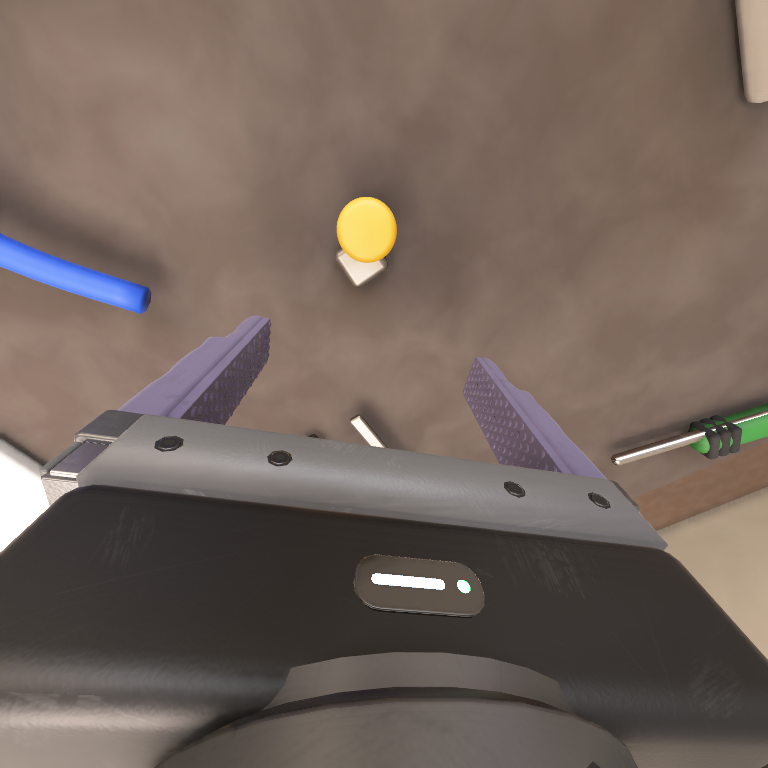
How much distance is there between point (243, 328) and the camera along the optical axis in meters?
0.152

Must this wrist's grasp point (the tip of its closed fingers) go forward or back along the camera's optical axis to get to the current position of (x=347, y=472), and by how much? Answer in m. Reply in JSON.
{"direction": "back", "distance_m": 0.118}

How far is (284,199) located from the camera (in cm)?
19.7

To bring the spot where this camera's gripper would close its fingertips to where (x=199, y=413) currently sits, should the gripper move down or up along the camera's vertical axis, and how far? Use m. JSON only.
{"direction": "down", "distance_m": 0.023}

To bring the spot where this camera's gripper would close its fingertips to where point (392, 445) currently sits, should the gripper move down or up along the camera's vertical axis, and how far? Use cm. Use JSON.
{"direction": "down", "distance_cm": 6.6}

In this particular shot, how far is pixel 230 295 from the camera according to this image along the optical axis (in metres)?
0.221

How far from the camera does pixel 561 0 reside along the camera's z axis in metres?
0.164

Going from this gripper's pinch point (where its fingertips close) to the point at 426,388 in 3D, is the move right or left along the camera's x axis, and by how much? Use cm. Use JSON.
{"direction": "right", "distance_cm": 3.9}

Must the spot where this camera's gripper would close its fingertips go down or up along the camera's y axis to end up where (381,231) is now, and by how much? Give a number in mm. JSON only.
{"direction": "up", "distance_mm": 66}

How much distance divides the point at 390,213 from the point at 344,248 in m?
0.030

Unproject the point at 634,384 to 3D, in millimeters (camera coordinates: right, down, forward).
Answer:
(198, 0, 266)

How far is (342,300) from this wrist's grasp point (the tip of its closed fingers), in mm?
62

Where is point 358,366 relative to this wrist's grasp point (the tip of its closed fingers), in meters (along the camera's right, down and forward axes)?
(-0.013, 0.001, 0.064)

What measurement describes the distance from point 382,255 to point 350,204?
0.029m

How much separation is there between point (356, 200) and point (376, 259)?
0.030m

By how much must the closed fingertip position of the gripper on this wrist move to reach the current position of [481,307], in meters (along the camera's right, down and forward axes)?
(0.073, -0.039, 0.047)

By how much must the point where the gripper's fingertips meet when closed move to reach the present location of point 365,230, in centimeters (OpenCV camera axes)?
(-0.4, -6.6, -0.9)

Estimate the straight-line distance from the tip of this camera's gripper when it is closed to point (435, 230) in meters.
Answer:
0.092

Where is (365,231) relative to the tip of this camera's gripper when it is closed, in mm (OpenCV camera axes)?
(-4, -66, -9)

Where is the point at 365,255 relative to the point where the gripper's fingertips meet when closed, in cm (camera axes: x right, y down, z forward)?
(-0.4, -5.5, -0.4)
